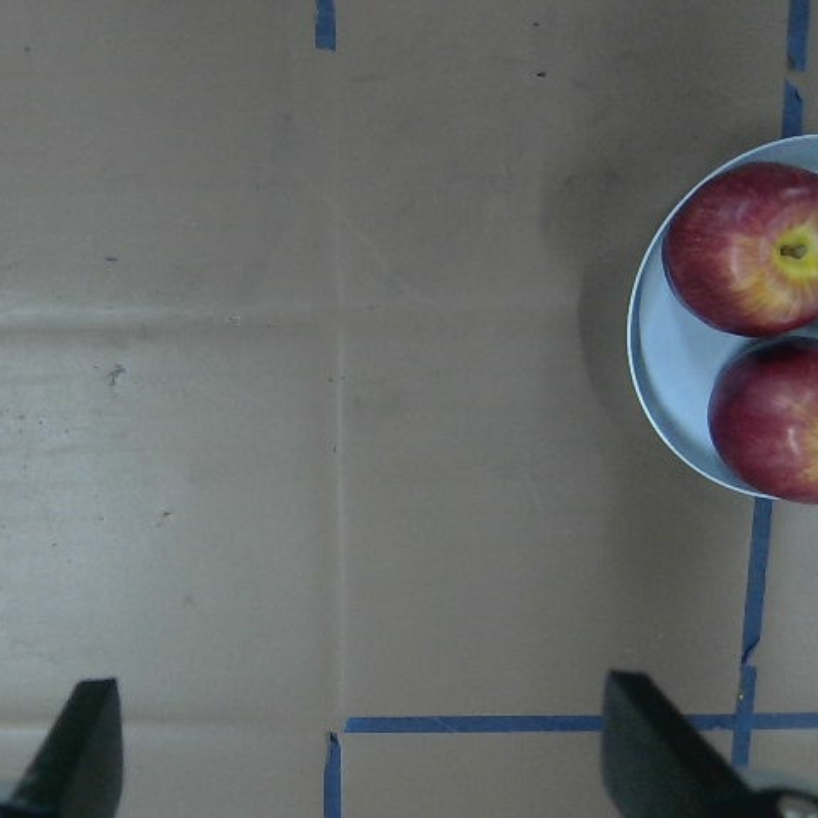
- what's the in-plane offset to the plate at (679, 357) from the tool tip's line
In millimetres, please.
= 180 to the right, 60 up
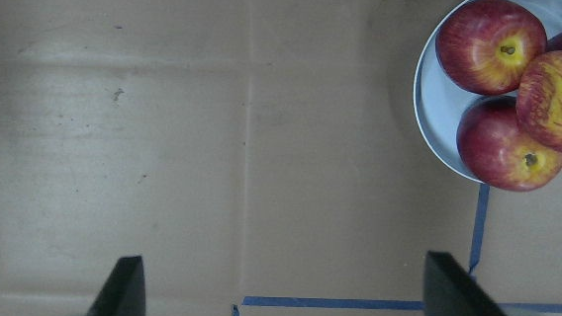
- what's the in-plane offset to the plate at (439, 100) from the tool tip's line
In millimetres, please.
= 158 to the right, 32 up
